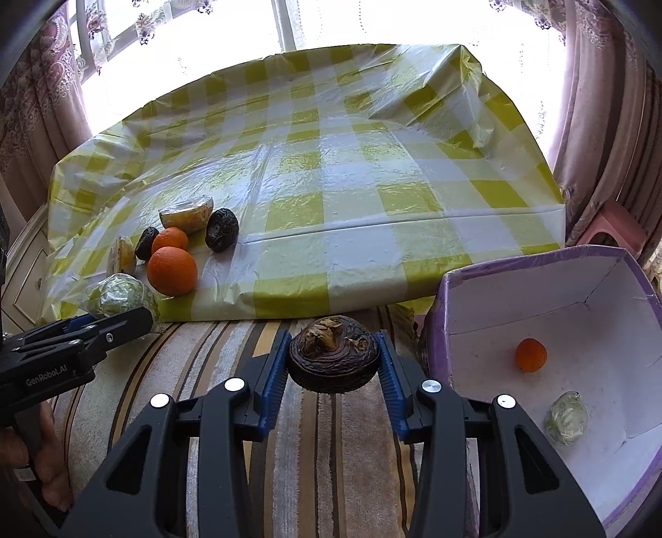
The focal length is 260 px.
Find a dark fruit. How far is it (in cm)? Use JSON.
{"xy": [334, 355], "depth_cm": 9.9}
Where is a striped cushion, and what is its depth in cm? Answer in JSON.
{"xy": [332, 471], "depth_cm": 9.9}
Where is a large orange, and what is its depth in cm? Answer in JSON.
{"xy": [171, 266], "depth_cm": 17.1}
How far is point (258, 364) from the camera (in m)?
0.09
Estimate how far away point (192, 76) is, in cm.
46.8
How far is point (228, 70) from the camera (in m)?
0.46
